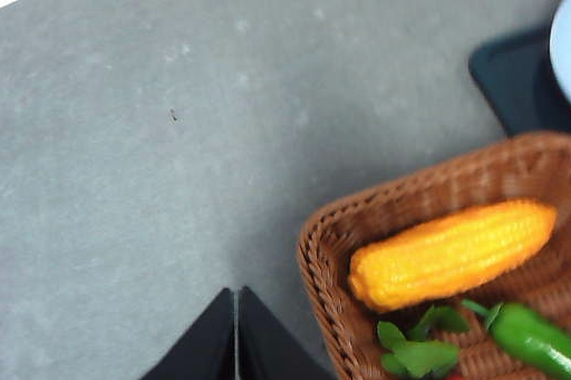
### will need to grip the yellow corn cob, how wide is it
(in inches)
roughly 1.9 in

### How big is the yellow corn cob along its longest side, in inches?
roughly 5.3 in

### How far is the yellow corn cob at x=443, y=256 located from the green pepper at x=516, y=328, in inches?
roughly 2.2 in

